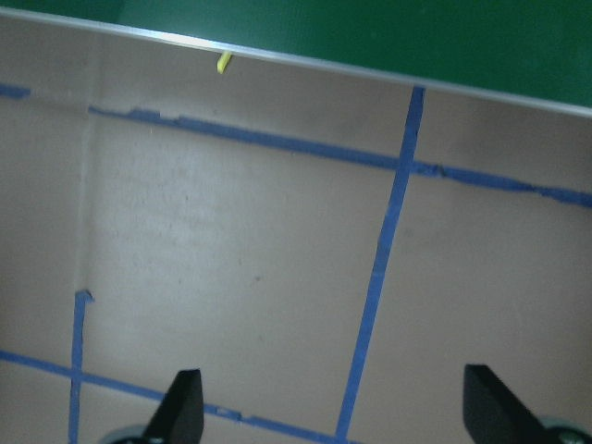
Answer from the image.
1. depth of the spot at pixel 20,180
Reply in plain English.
The camera is separated from the spot at pixel 20,180 by 361 millimetres.
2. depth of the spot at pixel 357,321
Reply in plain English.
The camera is separated from the spot at pixel 357,321 by 344 millimetres.
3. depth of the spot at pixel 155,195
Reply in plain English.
The camera is separated from the spot at pixel 155,195 by 347 millimetres.
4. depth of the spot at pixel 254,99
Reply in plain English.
The camera is separated from the spot at pixel 254,99 by 321 millimetres.
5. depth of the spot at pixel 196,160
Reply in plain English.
The camera is separated from the spot at pixel 196,160 by 336 millimetres.
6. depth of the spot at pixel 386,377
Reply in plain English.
The camera is separated from the spot at pixel 386,377 by 350 millimetres.
